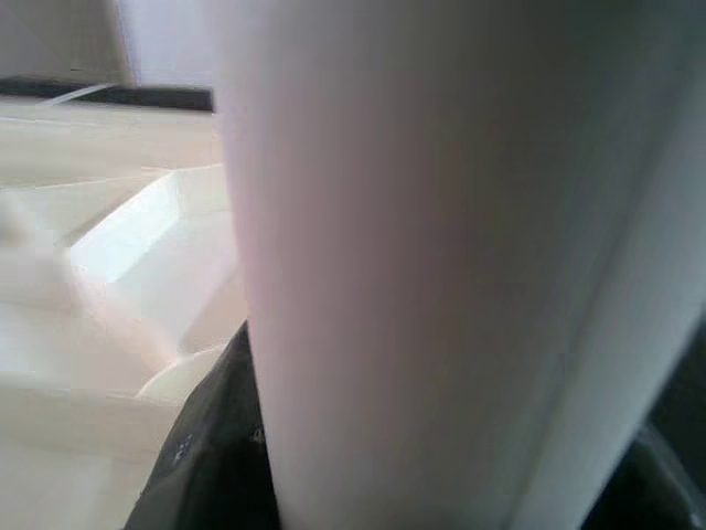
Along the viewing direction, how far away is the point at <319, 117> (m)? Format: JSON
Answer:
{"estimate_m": 0.050}
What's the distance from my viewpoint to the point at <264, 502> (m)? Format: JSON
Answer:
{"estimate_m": 0.060}
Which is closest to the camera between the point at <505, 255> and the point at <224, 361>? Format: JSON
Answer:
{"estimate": "point at <505, 255>"}
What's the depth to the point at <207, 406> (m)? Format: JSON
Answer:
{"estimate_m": 0.062}
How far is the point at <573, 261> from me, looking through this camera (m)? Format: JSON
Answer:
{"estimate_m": 0.050}
